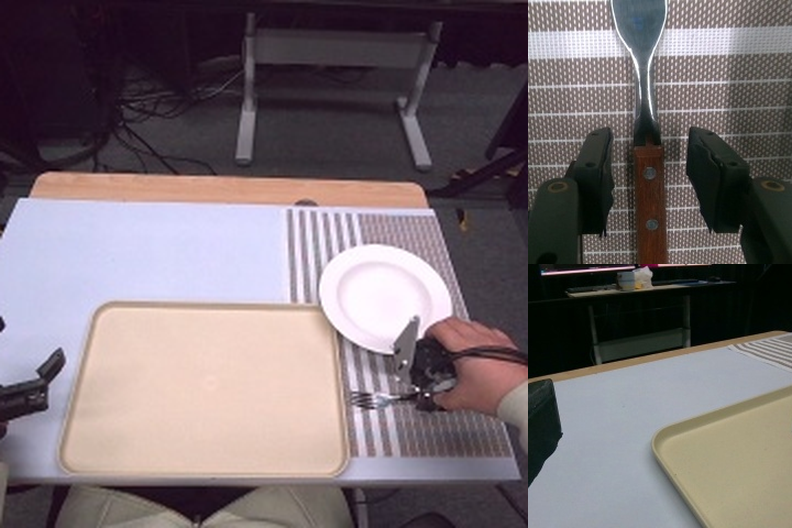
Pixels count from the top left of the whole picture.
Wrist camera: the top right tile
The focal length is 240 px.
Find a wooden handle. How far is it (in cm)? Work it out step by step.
Location: (649, 186)
Endpoints: (635, 202), (664, 201)
Size in pixels = √((664 − 635)² + (202 − 201)²) = 29 px
True size ≈ 1.4 cm
Depth = focal length × true size ÷ size in pixels = 240 × 1.4 ÷ 29 = 11.6 cm
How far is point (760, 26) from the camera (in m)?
0.104
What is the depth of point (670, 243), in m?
0.130
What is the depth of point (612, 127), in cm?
11.3
